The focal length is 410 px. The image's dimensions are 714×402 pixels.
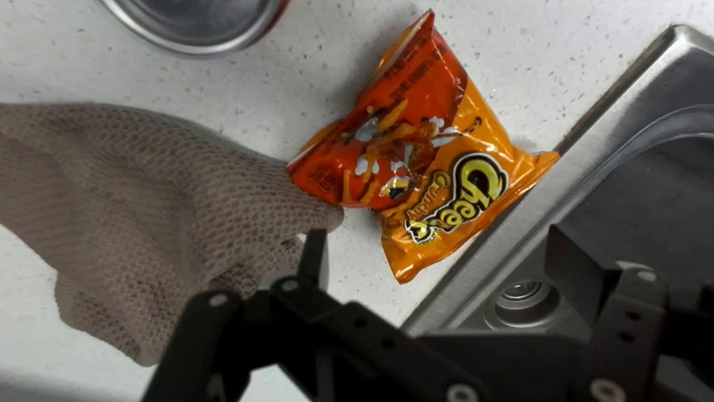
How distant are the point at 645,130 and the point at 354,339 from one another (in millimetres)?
245

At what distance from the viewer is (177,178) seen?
8.38 inches

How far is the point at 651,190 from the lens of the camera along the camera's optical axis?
0.923ft

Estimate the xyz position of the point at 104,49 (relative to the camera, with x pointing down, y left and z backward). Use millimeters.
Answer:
(-78, 137, -217)

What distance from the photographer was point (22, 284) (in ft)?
1.054

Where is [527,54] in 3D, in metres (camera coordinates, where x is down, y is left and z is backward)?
(-0.076, -0.090, -0.219)

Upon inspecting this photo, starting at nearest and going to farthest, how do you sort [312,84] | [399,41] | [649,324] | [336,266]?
[649,324], [399,41], [312,84], [336,266]

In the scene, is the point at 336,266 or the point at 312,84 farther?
the point at 336,266

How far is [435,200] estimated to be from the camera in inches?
8.88

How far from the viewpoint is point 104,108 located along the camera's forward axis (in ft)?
0.736

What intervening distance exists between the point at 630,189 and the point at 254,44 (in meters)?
0.260

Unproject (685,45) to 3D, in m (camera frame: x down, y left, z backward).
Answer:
(-0.079, -0.169, -0.212)

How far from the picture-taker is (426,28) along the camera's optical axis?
0.196 metres

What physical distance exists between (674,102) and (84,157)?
0.331 metres

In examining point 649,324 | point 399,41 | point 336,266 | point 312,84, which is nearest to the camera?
point 649,324

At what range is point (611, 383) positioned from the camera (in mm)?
69

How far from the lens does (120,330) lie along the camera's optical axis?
29.2cm

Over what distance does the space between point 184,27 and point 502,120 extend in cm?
18.2

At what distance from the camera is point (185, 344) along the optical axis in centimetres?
8.9

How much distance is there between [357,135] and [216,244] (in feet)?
0.295

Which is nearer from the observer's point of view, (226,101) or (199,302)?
(199,302)

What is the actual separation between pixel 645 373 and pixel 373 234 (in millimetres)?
224
